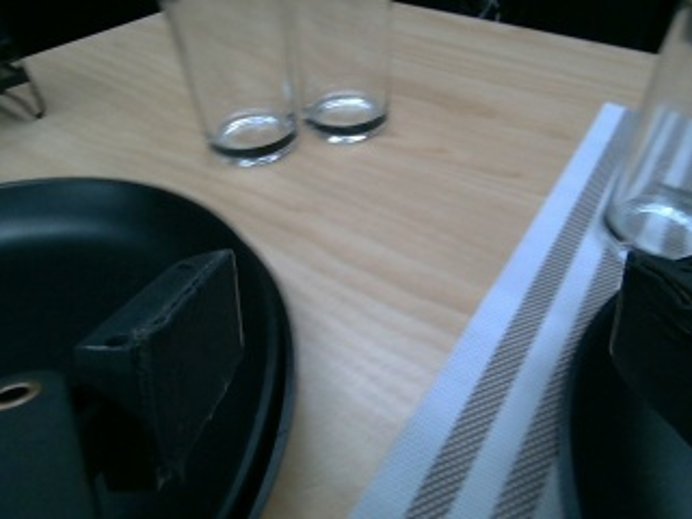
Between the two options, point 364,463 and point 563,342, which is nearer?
point 364,463

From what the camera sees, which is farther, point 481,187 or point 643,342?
point 481,187

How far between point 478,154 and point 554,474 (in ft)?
0.630

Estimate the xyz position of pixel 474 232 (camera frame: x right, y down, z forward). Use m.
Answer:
(0.066, -0.014, 0.234)

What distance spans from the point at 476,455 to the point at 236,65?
211 mm

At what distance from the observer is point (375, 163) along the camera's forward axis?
0.283m

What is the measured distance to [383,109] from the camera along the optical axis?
30.2 centimetres

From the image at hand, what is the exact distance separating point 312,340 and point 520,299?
91mm

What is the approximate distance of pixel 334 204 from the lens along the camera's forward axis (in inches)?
10.12

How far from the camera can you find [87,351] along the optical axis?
65mm

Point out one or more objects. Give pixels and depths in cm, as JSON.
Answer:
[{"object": "striped placemat", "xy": [513, 357], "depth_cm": 18.0}]

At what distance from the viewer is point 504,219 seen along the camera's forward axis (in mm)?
240

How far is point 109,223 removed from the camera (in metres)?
0.215

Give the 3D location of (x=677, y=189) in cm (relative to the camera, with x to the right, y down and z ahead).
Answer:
(13.2, -2.8, 17.5)

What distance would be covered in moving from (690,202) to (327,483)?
17.3cm

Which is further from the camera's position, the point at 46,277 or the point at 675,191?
the point at 46,277

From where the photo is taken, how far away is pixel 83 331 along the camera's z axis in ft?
0.590

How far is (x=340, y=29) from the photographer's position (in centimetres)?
25.1
